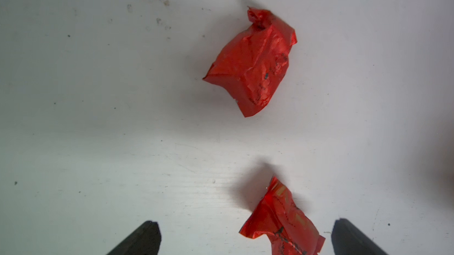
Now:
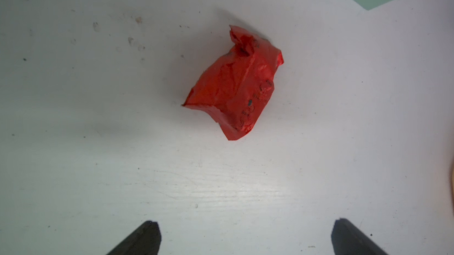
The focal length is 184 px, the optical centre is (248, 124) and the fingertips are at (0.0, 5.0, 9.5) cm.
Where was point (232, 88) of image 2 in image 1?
[251, 59]
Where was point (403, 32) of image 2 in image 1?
[411, 17]
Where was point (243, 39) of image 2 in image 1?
[261, 15]
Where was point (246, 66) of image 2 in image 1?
[264, 37]
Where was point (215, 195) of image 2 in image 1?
[231, 172]
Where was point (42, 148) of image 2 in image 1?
[78, 117]
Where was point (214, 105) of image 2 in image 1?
[233, 75]
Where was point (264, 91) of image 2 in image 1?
[279, 65]
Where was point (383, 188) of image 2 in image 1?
[399, 175]
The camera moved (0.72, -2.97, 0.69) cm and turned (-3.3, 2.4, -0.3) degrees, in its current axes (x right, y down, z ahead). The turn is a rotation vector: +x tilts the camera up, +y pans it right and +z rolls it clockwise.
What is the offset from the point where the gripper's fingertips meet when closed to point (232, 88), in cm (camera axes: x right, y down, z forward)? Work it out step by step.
Same point in image 1: (251, 59)
Lens distortion: small
Corrected for the turn = (251, 59) rotated by (3.3, -2.4, 0.3) degrees = (244, 47)
Disparity in y = 47 - 88 = -41 px
Pixels from centre = 47 - 124 = -77 px
Depth = (focal length * move down - pixels from centre * move ahead) / disparity = (184 * (-2.97) - (-77) * 0.69) / (-41) = (-546.48 - (-53.13)) / (-41) = -493.35 / (-41) = 12.0 cm
Right of the camera ≈ -1.0 cm
Down from the camera ≈ -2.2 cm
From the fingertips = (right, down, depth) - fingertips = (-1.0, -2.2, 12.0) - (0.0, 5.0, 9.5) = (-1.0, -7.2, 2.5) cm
Would the fingertips close on that exact spot? no
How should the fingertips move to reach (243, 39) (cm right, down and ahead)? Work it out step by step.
Same point in image 1: (261, 15)
Lens distortion: small
Corrected for the turn = (261, 15) rotated by (3.3, -2.4, 0.3) degrees = (254, 0)
Disparity in y = 0 - 39 = -39 px
Pixels from centre = 0 - 124 = -124 px
Depth = (focal length * move down - pixels from centre * move ahead) / disparity = (184 * (-2.97) - (-124) * 0.69) / (-39) = (-546.48 - (-85.56)) / (-39) = -460.92 / (-39) = 11.8 cm
Right of the camera ≈ -0.3 cm
Down from the camera ≈ -5.1 cm
From the fingertips = (right, down, depth) - fingertips = (-0.3, -5.1, 11.8) - (0.0, 5.0, 9.5) = (-0.3, -10.1, 2.3) cm
Would the fingertips close on that exact spot? no
